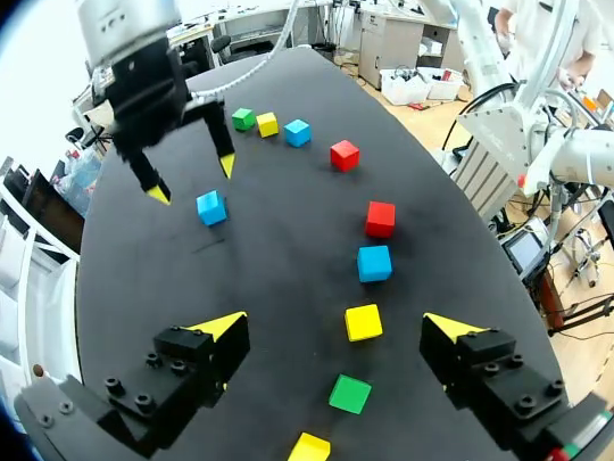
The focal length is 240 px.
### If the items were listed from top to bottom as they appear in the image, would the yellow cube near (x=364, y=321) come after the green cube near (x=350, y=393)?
No.

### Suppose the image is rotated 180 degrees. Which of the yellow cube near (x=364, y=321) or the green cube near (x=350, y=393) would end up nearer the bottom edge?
The yellow cube.

